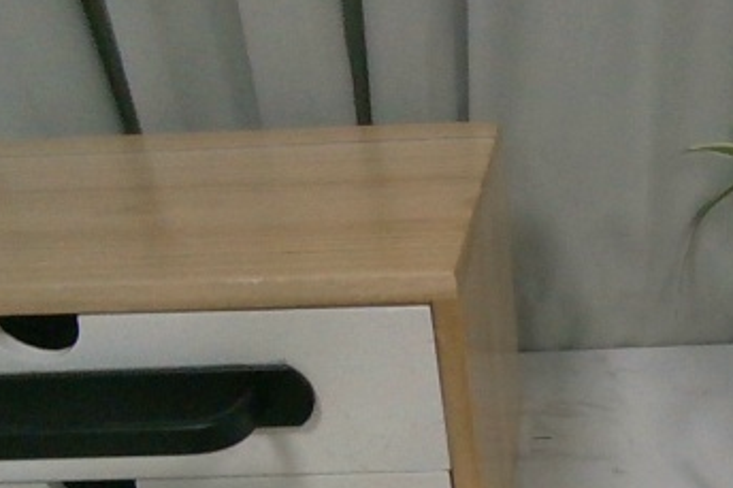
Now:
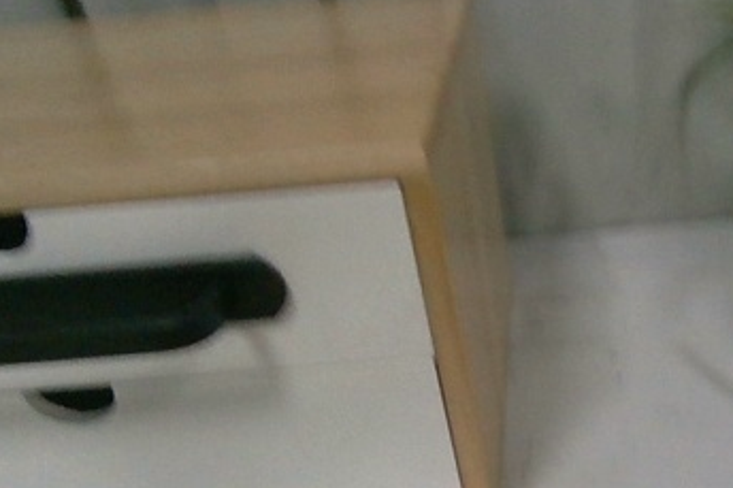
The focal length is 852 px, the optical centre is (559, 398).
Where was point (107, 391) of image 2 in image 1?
[131, 486]
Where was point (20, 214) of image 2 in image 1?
[73, 318]
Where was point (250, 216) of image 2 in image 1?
[287, 329]
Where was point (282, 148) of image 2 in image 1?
[322, 268]
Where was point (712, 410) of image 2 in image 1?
out of view
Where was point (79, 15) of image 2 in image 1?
[134, 132]
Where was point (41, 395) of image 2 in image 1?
[66, 487]
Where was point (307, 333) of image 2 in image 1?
[331, 441]
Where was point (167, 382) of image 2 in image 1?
[190, 480]
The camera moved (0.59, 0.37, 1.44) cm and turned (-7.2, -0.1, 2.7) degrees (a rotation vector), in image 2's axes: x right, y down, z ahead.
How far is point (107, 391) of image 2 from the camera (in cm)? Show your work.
Same point in image 1: (131, 486)
Lens distortion: small
With the camera's turn undone = (131, 486) rotated by (7.2, 0.1, -2.7) degrees = (138, 398)
Disparity in x = 138 - 107 = 31 px
Pixels from centre = 138 - 559 = -421 px
Depth = (focal length * move right - pixels from centre * move ahead) / disparity = (852 * 0.59 - (-421) * 1.44) / 31 = (502.68 - (-606.24)) / 31 = 1108.92 / 31 = 35.8 cm
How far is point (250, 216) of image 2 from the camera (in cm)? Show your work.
Same point in image 1: (287, 329)
Lens distortion: small
With the camera's turn undone = (287, 329) rotated by (7.2, 0.1, -2.7) degrees = (278, 233)
Disparity in x = 278 - 250 = 28 px
Pixels from centre = 278 - 559 = -281 px
Depth = (focal length * move right - pixels from centre * move ahead) / disparity = (852 * 0.59 - (-281) * 1.44) / 28 = (502.68 - (-404.64)) / 28 = 907.32 / 28 = 32.4 cm
